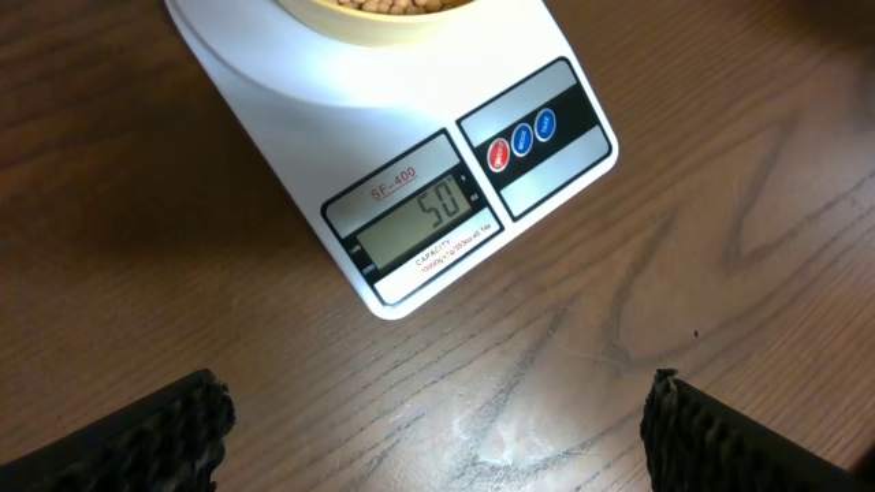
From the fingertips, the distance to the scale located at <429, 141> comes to 12.9 centimeters.
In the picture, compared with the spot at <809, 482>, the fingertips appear higher.
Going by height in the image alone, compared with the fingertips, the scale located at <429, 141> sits higher.
